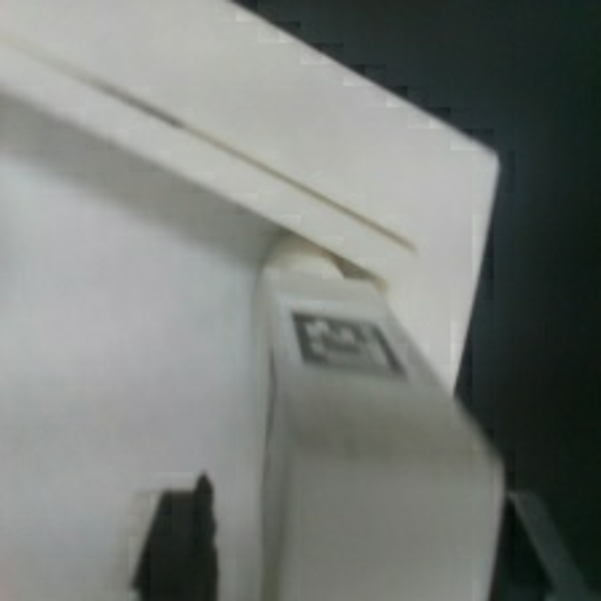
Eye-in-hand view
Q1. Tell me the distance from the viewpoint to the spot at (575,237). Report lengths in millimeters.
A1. About 160 mm

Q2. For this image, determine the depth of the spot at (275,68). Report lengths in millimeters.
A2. About 111 mm

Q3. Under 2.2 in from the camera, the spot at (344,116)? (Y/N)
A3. N

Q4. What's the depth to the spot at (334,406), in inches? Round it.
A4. About 3 in

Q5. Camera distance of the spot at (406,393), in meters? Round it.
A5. About 0.08 m

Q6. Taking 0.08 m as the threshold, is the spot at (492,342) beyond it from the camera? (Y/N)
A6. Y

